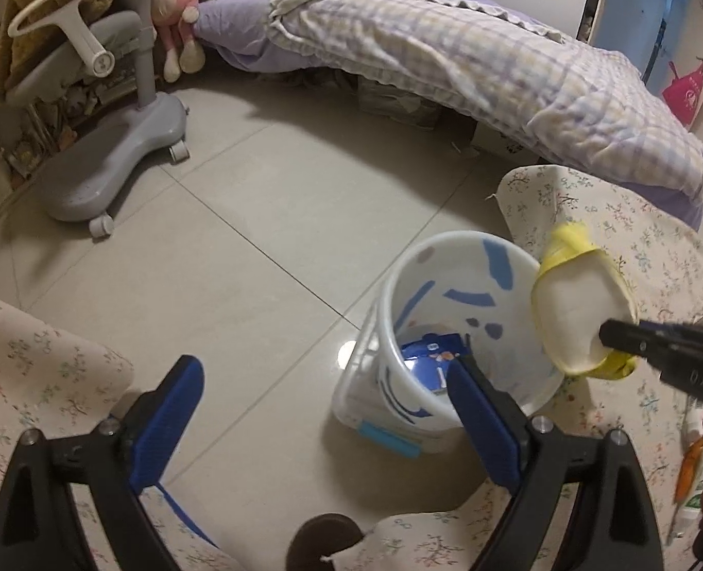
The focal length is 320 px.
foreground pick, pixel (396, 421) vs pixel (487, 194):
pixel (396, 421)
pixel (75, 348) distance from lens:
26.3 cm
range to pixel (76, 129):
80.7 cm
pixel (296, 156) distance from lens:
79.6 cm
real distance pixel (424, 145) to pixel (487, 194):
24.5 cm
